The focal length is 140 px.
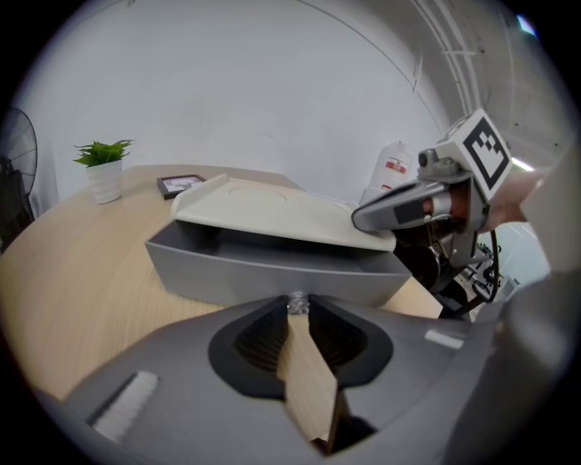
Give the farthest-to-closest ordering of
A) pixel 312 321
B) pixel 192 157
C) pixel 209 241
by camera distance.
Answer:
pixel 192 157, pixel 209 241, pixel 312 321

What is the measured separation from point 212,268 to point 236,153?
0.852 metres

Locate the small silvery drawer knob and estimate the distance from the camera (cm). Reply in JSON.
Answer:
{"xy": [298, 302], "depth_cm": 10.3}

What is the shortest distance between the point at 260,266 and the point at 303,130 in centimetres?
96.7

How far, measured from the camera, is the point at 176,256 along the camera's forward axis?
87mm

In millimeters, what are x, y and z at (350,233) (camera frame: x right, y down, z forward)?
(64, 3, 144)

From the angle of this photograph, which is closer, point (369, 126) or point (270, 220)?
point (270, 220)

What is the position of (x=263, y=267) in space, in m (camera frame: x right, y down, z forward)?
(-0.021, 0.026, 0.096)

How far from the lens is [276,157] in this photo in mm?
820

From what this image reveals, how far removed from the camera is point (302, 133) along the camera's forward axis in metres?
0.785

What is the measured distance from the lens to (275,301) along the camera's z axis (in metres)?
0.092

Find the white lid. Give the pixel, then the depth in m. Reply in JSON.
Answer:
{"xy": [271, 212], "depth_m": 0.145}

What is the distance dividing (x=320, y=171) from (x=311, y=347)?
104.3cm

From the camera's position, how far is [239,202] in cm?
14.7

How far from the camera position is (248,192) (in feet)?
0.596

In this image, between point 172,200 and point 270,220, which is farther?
point 172,200

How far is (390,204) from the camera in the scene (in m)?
0.115

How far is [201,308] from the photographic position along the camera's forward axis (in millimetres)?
102

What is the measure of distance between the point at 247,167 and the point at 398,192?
85.2 centimetres
